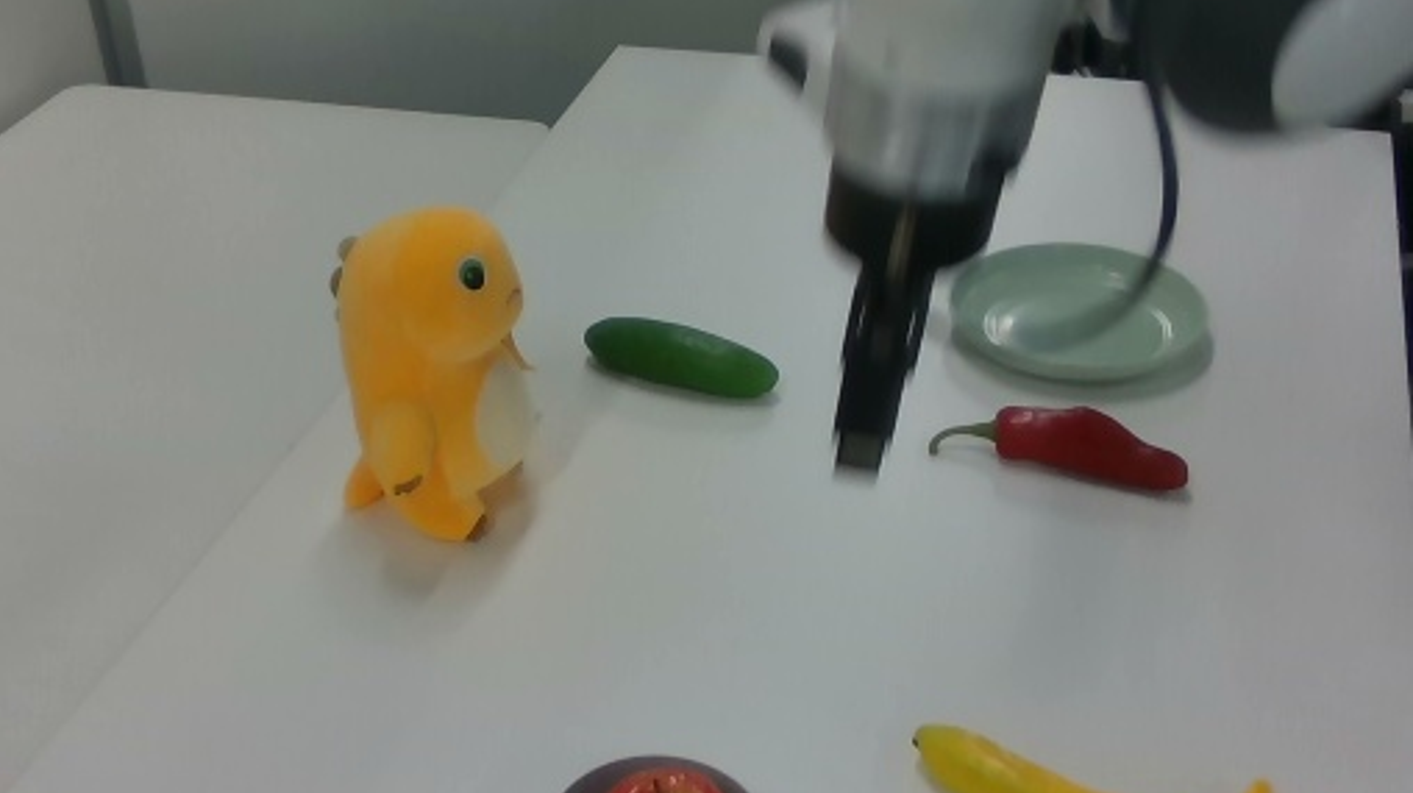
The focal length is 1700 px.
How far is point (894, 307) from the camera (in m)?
0.761
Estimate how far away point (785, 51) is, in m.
0.747
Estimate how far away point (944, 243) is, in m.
0.732
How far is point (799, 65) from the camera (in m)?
0.739
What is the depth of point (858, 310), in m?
0.783
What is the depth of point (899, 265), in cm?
74.1
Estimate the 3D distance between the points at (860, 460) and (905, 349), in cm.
8.4
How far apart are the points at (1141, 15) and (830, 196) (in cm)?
16.4
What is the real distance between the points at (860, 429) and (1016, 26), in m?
0.196
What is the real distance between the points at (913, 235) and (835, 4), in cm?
10.7
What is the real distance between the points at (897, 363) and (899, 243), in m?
0.052
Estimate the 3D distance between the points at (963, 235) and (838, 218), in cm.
5.5
